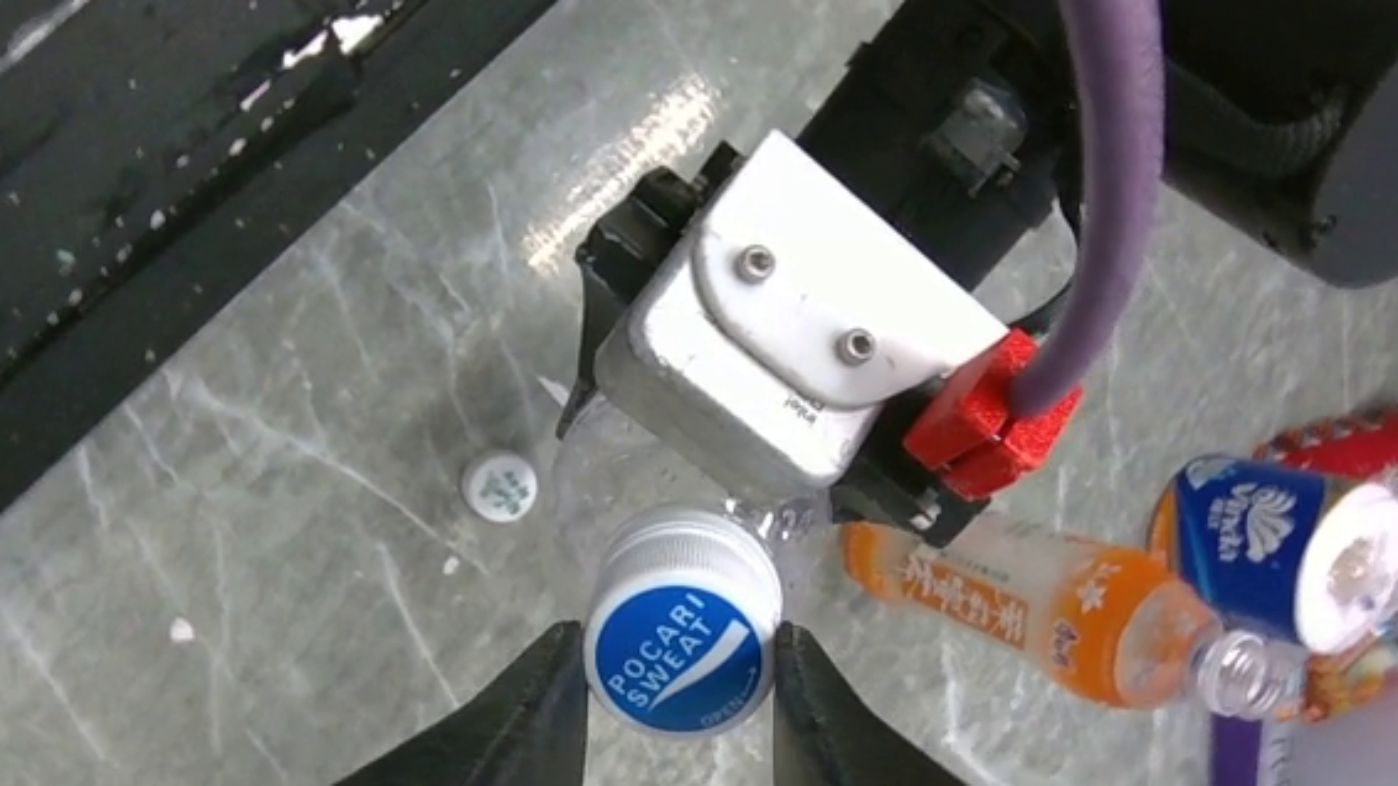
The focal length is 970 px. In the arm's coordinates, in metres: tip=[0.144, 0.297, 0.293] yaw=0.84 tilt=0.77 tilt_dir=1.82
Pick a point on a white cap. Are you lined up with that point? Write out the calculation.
White cap: pixel (685, 609)
Going straight down, the gripper lands at: (677, 648)
Offset right in the picture ~ -0.004 m
Offset up in the picture ~ 0.011 m
Picture right, in the arm's axes = (cos(yaw), sin(yaw)) = (cos(0.84), sin(0.84)) = (0.667, 0.745)
Picture up, in the arm's axes = (-sin(yaw), cos(yaw)) = (-0.745, 0.667)
Move = offset right * picture right + offset up * picture up = -0.004 * (0.667, 0.745) + 0.011 * (-0.745, 0.667) = (-0.011, 0.004) m
Target = tip + move = (0.144, 0.297) + (-0.011, 0.004) = (0.133, 0.301) m
Distance to move = sqrt((-0.011)**2 + 0.004**2) = 0.012 m
Lined up (within 0.02 m)? 0.012 < 0.02, so yes
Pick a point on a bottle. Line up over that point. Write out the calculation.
Bottle: pixel (1097, 614)
Going straight down, the gripper lands at: (677, 648)
Offset right in the picture ~ 0.230 m
Offset up in the picture ~ -0.071 m (measured parallel to the ground, though from here the point appears above the landing spot)
Picture right, in the arm's axes = (cos(yaw), sin(yaw)) = (cos(0.84), sin(0.84)) = (0.667, 0.745)
Picture up, in the arm's axes = (-sin(yaw), cos(yaw)) = (-0.745, 0.667)
Move = offset right * picture right + offset up * picture up = 0.230 * (0.667, 0.745) + (-0.071) * (-0.745, 0.667) = (0.206, 0.124) m
Target = tip + move = (0.144, 0.297) + (0.206, 0.124) = (0.350, 0.421) m
Distance to move = sqrt(0.206**2 + 0.124**2) = 0.240 m
Already lined up (within 0.02 m)? 0.240 >= 0.02, so no
